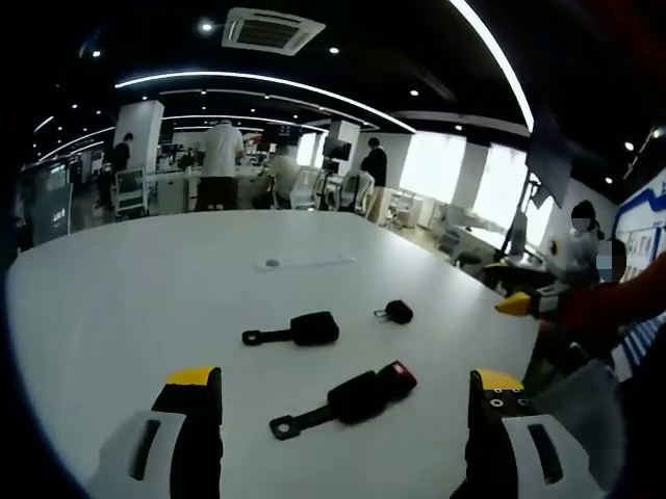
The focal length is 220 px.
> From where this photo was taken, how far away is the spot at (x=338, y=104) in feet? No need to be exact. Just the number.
14
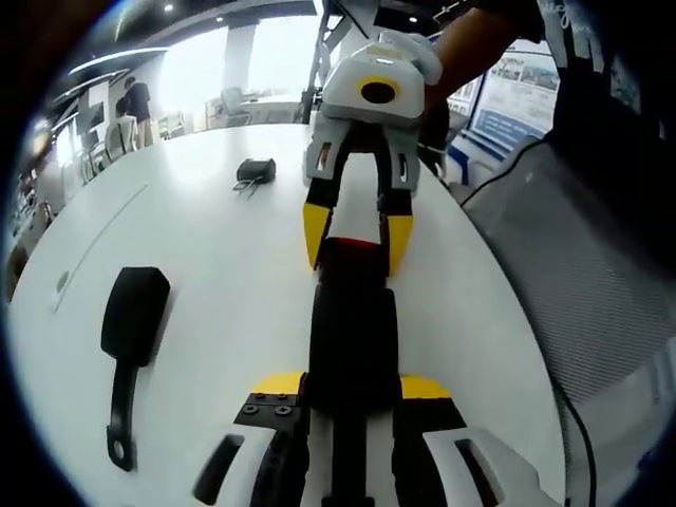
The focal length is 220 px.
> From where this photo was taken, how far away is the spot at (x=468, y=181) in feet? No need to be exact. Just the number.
4
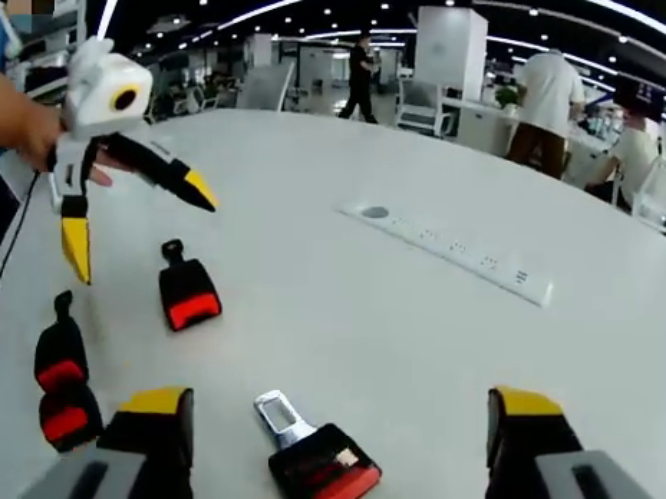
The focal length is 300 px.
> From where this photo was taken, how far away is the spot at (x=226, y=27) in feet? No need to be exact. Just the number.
17
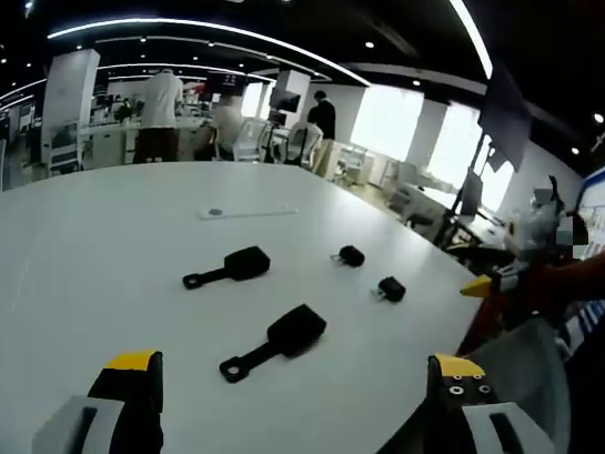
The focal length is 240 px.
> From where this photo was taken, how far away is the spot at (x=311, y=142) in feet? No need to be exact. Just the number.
10
